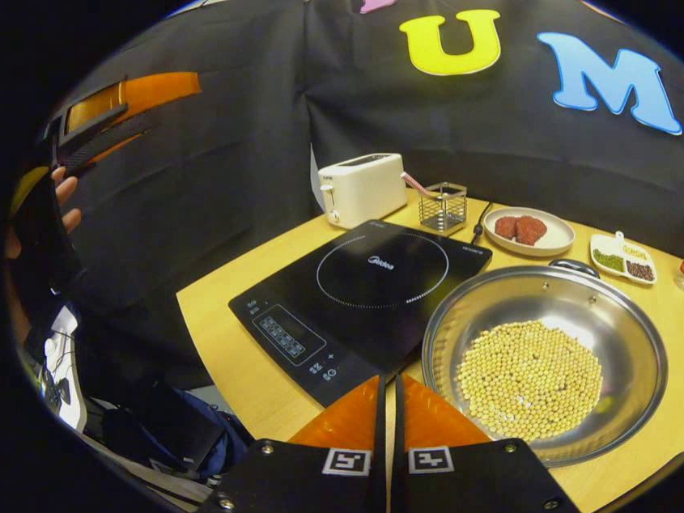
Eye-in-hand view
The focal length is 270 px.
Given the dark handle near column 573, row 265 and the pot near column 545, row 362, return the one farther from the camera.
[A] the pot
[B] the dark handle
[B] the dark handle
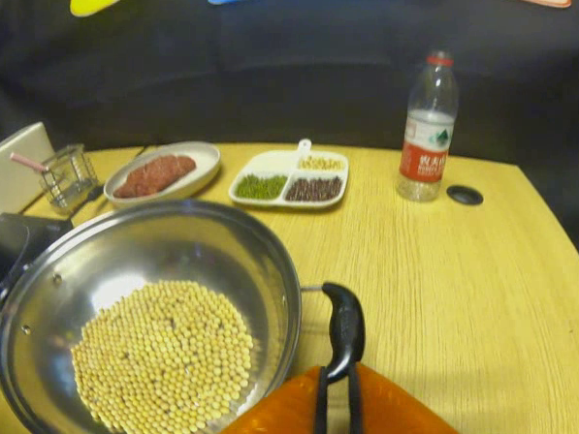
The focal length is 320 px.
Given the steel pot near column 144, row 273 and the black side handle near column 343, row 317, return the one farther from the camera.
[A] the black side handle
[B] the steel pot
[B] the steel pot
